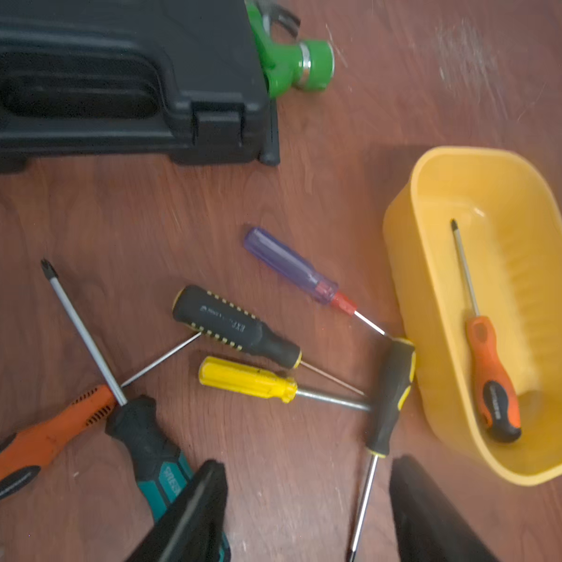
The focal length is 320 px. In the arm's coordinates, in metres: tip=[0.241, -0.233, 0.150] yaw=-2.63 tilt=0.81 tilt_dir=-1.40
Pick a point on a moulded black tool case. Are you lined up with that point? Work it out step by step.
Moulded black tool case: at (63, 84)
Where the gripper would land, going straight down: (245, 422)
Gap right in the image ≈ -0.132 m
Gap up in the image ≈ 0.196 m
Image right, in the arm's axes = (cos(yaw), sin(yaw)) = (cos(-2.63), sin(-2.63)) = (-0.872, -0.490)
Image up, in the arm's axes = (-sin(yaw), cos(yaw)) = (0.490, -0.872)
Move = gap right × image right + gap up × image up = -0.132 × (-0.872, -0.490) + 0.196 × (0.490, -0.872) = (0.211, -0.106) m
Target = tip + move = (0.241, -0.233) + (0.211, -0.106) = (0.452, -0.339) m
Length of the move = √(0.211² + (-0.106)²) = 0.236 m
Lined up (within 0.02 m)? 0.236 ≥ 0.02, so no
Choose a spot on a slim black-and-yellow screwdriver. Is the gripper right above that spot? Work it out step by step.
Slim black-and-yellow screwdriver: at (394, 388)
Where the gripper would land, going straight down: (245, 422)
Gap right in the image ≈ 0.107 m
Gap up in the image ≈ 0.020 m
Image right, in the arm's axes = (cos(yaw), sin(yaw)) = (cos(-2.63), sin(-2.63)) = (-0.872, -0.490)
Image up, in the arm's axes = (-sin(yaw), cos(yaw)) = (0.490, -0.872)
Move = gap right × image right + gap up × image up = 0.107 × (-0.872, -0.490) + 0.020 × (0.490, -0.872) = (-0.084, -0.070) m
Target = tip + move = (0.241, -0.233) + (-0.084, -0.070) = (0.157, -0.303) m
Length of the move = √((-0.084)² + (-0.070)²) = 0.109 m
Lined up (within 0.02 m)? 0.109 ≥ 0.02, so no
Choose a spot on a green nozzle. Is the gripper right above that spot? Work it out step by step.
Green nozzle: at (296, 64)
Where the gripper would land, going straight down: (245, 422)
Gap right in the image ≈ 0.023 m
Gap up in the image ≈ 0.275 m
Image right, in the arm's axes = (cos(yaw), sin(yaw)) = (cos(-2.63), sin(-2.63)) = (-0.872, -0.490)
Image up, in the arm's axes = (-sin(yaw), cos(yaw)) = (0.490, -0.872)
Move = gap right × image right + gap up × image up = 0.023 × (-0.872, -0.490) + 0.275 × (0.490, -0.872) = (0.115, -0.251) m
Target = tip + move = (0.241, -0.233) + (0.115, -0.251) = (0.356, -0.484) m
Length of the move = √(0.115² + (-0.251)²) = 0.276 m
Lined up (within 0.02 m)? 0.276 ≥ 0.02, so no
